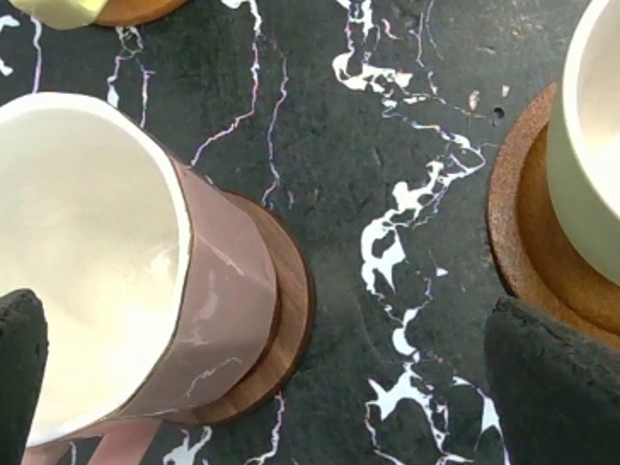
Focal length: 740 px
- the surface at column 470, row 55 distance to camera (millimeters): 277
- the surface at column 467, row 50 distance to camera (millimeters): 278
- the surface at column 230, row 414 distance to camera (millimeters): 266
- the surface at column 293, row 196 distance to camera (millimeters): 283
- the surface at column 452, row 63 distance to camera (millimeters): 278
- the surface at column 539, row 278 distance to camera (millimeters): 248
